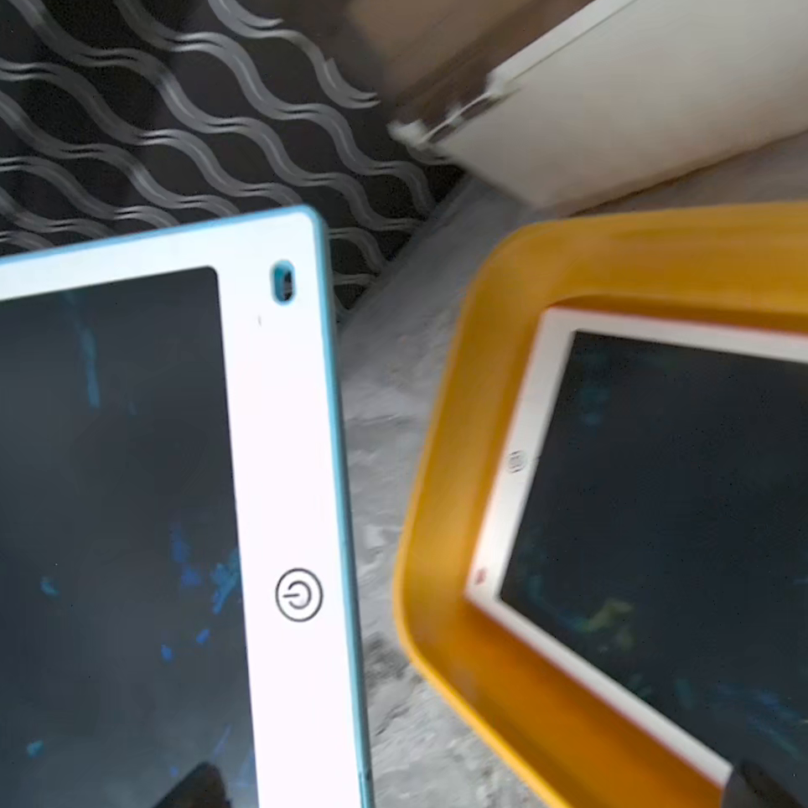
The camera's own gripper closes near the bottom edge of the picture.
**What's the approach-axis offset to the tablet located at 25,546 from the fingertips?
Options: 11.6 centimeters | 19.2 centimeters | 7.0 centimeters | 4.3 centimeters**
7.0 centimeters

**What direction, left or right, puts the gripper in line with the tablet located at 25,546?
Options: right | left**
left

